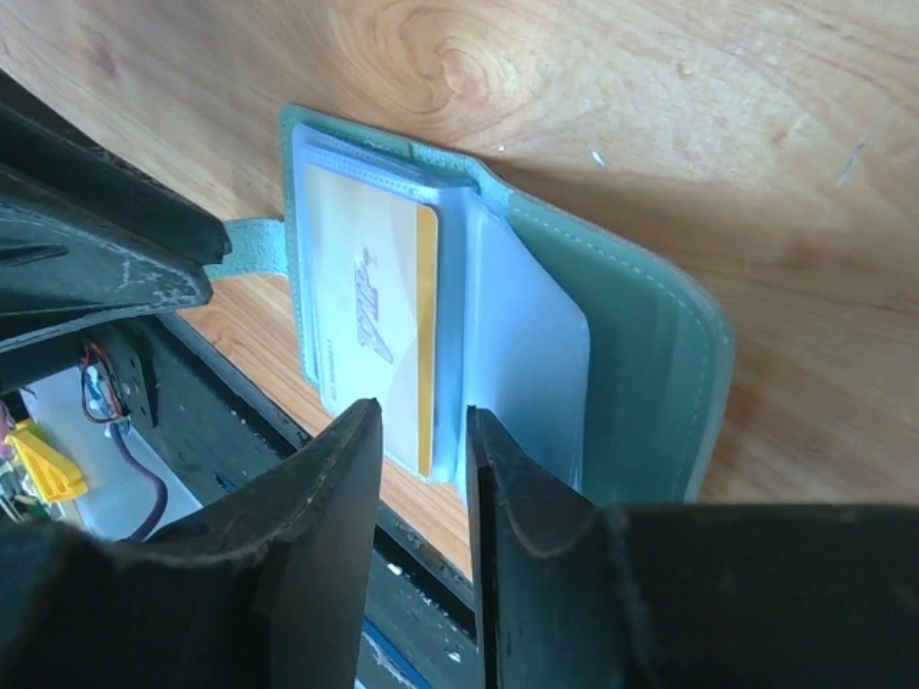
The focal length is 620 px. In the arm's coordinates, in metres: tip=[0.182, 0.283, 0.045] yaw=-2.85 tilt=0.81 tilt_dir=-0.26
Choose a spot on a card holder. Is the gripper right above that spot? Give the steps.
Card holder: at (661, 343)
Going straight down, the gripper lands at: (475, 382)
Error right in the picture ≈ 0.049 m
Error up in the picture ≈ 0.030 m
Picture right, in the arm's axes = (cos(yaw), sin(yaw)) = (cos(-2.85), sin(-2.85)) = (-0.958, -0.287)
Picture up, in the arm's axes = (-sin(yaw), cos(yaw)) = (0.287, -0.958)
Move = error right × picture right + error up × picture up = 0.049 × (-0.958, -0.287) + 0.030 × (0.287, -0.958) = (-0.038, -0.043) m
Target = tip + move = (0.182, 0.283) + (-0.038, -0.043) = (0.144, 0.240) m
Distance to move = √((-0.038)² + (-0.043)²) = 0.057 m
Lined up (within 0.02 m)? 0.057 ≥ 0.02, so no
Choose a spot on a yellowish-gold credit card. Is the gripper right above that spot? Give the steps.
Yellowish-gold credit card: at (374, 230)
Going straight down, the gripper lands at: (475, 382)
Error right in the picture ≈ -0.032 m
Error up in the picture ≈ 0.035 m
Picture right, in the arm's axes = (cos(yaw), sin(yaw)) = (cos(-2.85), sin(-2.85)) = (-0.958, -0.287)
Picture up, in the arm's axes = (-sin(yaw), cos(yaw)) = (0.287, -0.958)
Move = error right × picture right + error up × picture up = -0.032 × (-0.958, -0.287) + 0.035 × (0.287, -0.958) = (0.041, -0.024) m
Target = tip + move = (0.182, 0.283) + (0.041, -0.024) = (0.223, 0.259) m
Distance to move = √(0.041² + (-0.024)²) = 0.048 m
Lined up (within 0.02 m)? 0.048 ≥ 0.02, so no
